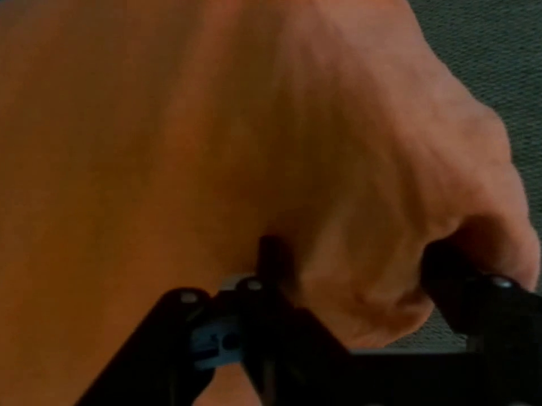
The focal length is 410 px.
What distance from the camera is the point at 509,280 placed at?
122 mm

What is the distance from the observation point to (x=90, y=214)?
0.189 meters

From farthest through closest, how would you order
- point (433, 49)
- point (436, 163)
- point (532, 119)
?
point (433, 49), point (532, 119), point (436, 163)

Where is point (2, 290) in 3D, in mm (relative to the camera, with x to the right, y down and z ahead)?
(-127, 41, 198)

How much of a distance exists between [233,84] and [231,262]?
0.074 meters

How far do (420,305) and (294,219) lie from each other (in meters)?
0.059

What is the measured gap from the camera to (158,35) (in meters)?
0.177

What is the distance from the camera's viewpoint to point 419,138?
144 mm

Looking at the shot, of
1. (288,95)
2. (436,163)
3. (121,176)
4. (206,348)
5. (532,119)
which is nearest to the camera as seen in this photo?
(206,348)

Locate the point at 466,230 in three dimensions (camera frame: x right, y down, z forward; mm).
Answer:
(69, 10, 145)

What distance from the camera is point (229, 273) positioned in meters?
0.173

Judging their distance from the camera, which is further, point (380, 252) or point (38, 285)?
point (38, 285)

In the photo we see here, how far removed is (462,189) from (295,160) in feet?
0.202

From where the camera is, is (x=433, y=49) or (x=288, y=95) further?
(x=433, y=49)

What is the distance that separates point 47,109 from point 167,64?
6.4 centimetres

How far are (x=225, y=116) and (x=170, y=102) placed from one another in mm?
24

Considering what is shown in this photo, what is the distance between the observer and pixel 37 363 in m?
0.192

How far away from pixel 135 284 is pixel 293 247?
7.3 centimetres

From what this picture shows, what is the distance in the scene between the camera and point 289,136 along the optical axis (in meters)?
0.164

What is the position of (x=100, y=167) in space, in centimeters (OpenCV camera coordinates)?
(-7.6, -1.6, 18.7)

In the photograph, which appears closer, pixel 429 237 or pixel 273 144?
pixel 429 237

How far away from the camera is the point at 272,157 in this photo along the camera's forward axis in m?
0.167

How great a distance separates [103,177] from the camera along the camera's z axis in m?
0.187
